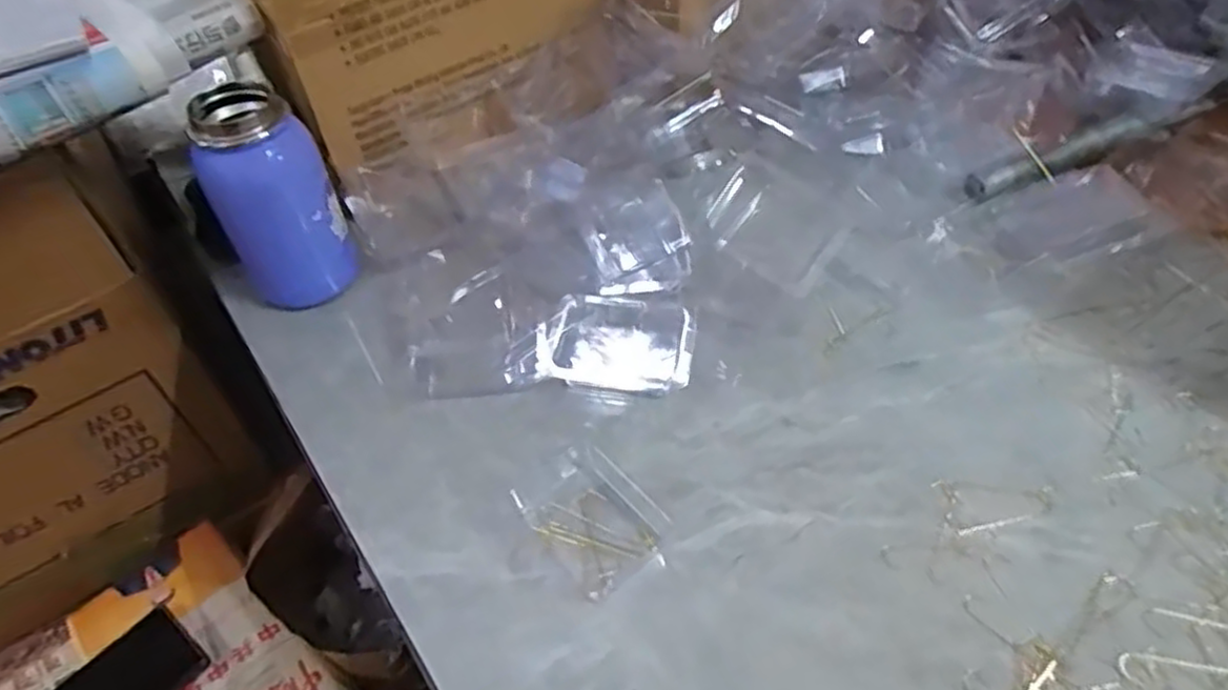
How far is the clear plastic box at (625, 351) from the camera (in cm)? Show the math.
Endpoints: (536, 338), (693, 351)
Physical span ≈ 10.1 cm
Span in pixels = sqrt((693 - 536)^2 + (351 - 338)^2) = 158 px
Focal length ≈ 750 px
Depth = focal length * physical span / span in pixels = 750 * 10.1 / 158 = 47.9 cm
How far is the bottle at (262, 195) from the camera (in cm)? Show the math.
Endpoints: (218, 86), (326, 302)
Physical span ≈ 15.8 cm
Span in pixels = sqrt((326 - 218)^2 + (302 - 86)^2) = 241 px
Depth = focal length * physical span / span in pixels = 750 * 15.8 / 241 = 49.2 cm
